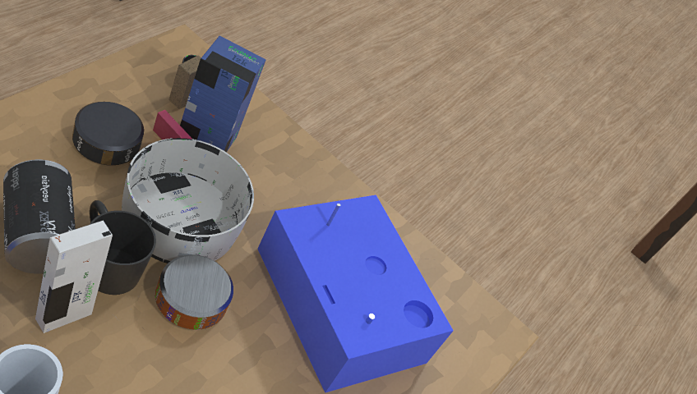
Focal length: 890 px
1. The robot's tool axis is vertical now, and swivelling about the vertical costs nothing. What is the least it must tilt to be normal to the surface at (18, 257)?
Around 90 deg.
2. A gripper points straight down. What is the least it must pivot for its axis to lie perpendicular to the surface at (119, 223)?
Around 86 deg.
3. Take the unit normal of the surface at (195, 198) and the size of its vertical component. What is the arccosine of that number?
Around 0 deg.
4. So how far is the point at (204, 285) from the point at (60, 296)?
Around 17 centimetres.
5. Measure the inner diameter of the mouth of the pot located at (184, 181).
Around 15 centimetres.
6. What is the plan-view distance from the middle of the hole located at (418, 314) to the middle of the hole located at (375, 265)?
Around 8 centimetres.
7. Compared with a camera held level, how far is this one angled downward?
Around 44 deg.
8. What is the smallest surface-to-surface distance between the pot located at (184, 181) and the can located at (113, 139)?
Around 3 centimetres.
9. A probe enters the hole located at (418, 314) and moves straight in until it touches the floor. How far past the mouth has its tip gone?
Around 1 centimetre.
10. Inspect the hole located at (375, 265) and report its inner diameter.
Around 3 centimetres.
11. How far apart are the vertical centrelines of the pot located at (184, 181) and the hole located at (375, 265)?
Around 24 centimetres.
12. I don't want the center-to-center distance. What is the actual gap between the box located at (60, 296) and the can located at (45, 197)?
Around 4 centimetres.
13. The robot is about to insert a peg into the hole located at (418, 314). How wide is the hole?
Around 4 centimetres.
